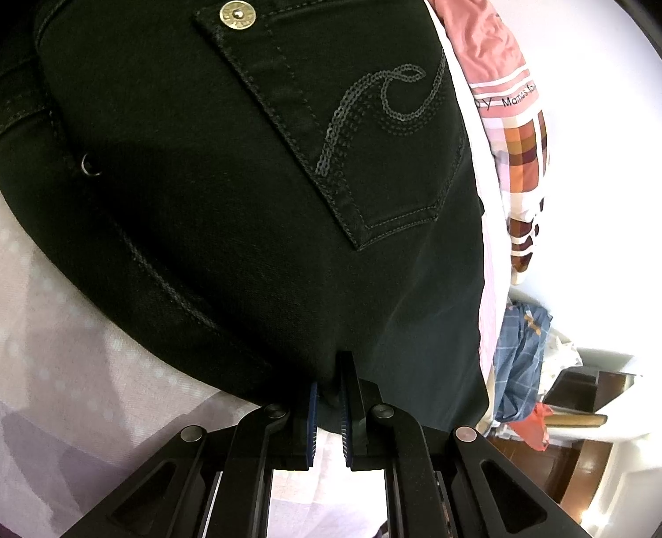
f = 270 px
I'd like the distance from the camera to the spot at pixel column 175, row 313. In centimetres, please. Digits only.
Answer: 6.6
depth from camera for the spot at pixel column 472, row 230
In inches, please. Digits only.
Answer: 7.6
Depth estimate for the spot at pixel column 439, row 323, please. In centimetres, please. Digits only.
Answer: 20.2
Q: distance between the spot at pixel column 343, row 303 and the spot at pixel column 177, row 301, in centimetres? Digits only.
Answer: 6.4
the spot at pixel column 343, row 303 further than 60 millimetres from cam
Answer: Yes.
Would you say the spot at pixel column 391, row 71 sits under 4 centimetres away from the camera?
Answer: No.
